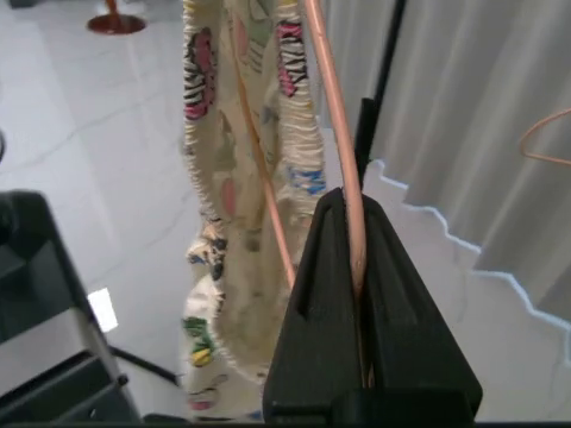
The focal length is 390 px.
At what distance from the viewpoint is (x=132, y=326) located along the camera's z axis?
1205 mm

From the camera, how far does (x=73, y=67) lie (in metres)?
2.348

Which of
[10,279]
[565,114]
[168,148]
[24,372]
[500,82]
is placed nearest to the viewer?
[24,372]

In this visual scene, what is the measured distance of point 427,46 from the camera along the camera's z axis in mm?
1364

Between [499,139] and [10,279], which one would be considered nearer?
[10,279]

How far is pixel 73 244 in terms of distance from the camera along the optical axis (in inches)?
55.94

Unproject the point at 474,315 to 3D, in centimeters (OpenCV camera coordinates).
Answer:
(65.6, 35.4, 128.0)

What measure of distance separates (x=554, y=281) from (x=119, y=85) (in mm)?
2315

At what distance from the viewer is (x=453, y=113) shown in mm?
1350

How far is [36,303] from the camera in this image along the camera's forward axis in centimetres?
39.1

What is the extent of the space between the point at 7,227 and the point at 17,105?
1.993 metres

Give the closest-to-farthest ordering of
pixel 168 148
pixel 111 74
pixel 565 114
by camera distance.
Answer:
1. pixel 565 114
2. pixel 168 148
3. pixel 111 74

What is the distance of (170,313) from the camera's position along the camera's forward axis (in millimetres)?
1247

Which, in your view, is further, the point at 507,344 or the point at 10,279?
the point at 507,344

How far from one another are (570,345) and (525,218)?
0.445 meters

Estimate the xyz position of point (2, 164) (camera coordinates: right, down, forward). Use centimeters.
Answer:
(-119.6, -21.0, 169.7)

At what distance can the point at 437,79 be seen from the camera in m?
1.387

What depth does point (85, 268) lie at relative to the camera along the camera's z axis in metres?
1.353

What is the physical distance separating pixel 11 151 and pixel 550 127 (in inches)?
82.96

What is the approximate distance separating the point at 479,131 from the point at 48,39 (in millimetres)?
2715

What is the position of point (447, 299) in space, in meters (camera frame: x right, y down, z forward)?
(0.581, 0.304, 1.326)

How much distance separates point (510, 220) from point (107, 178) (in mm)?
1595

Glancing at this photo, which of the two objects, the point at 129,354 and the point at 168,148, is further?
the point at 168,148
